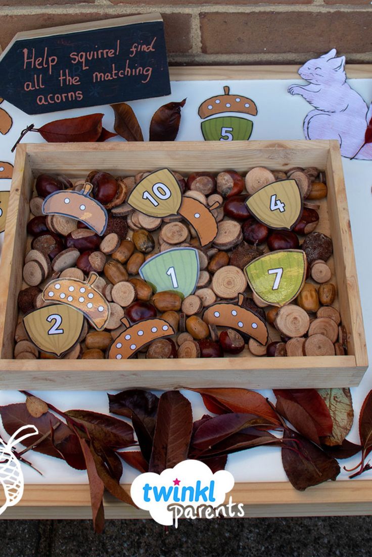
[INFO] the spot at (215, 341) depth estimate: 35.9 inches
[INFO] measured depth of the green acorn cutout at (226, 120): 41.3 inches
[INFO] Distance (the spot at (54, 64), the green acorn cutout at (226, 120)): 8.6 inches
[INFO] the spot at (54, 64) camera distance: 39.7 inches
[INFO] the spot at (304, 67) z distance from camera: 42.3 inches
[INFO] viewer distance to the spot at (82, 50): 39.5 inches
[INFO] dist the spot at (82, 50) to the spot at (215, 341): 15.1 inches
